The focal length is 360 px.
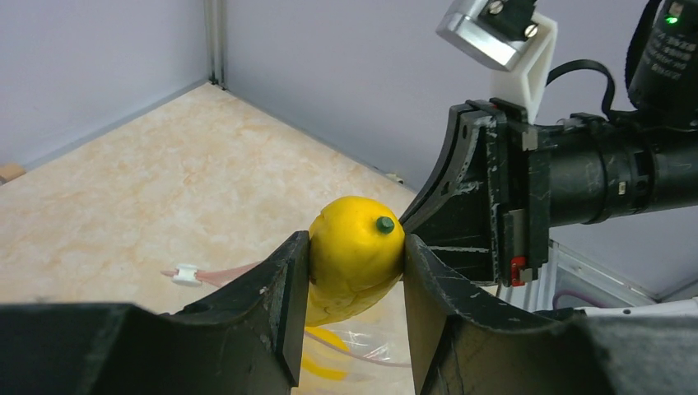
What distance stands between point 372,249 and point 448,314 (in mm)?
56

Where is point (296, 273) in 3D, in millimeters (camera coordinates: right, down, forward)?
(-19, 25, 117)

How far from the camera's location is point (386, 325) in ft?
1.636

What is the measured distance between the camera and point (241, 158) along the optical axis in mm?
646

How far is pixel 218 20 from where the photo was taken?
2.378 feet

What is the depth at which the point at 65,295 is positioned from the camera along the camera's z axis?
0.425 meters

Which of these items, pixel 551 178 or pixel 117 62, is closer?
pixel 551 178

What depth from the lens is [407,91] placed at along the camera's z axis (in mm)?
649

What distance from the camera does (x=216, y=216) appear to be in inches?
21.65

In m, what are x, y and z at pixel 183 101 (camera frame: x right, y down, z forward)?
(-0.346, -0.193, 0.713)

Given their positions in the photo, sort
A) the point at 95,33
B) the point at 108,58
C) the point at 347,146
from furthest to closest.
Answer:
the point at 347,146 > the point at 108,58 > the point at 95,33

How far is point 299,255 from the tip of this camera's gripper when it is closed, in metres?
0.034

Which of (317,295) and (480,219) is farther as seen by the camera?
(480,219)

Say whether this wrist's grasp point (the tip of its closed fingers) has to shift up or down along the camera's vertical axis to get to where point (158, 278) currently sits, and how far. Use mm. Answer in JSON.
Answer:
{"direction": "down", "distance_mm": 88}

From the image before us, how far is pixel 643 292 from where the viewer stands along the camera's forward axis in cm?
65.4

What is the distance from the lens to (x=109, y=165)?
1.856ft

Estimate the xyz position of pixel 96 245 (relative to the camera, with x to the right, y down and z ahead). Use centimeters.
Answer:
(-34.8, 6.5, 47.4)

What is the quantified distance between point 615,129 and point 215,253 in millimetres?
482

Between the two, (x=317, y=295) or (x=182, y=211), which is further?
(x=182, y=211)

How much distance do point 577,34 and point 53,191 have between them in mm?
779

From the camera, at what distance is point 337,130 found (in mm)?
772

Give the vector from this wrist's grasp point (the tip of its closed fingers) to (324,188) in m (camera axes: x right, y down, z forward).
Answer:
(-0.055, -0.035, 0.496)

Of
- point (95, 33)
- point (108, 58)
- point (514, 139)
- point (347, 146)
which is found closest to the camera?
point (514, 139)

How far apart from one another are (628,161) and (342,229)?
6.25 inches

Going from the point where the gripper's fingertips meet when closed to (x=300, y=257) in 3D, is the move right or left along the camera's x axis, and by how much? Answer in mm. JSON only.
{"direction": "left", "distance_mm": 19}

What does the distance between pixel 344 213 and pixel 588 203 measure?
14.0 centimetres

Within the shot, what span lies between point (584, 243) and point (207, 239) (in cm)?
67.0
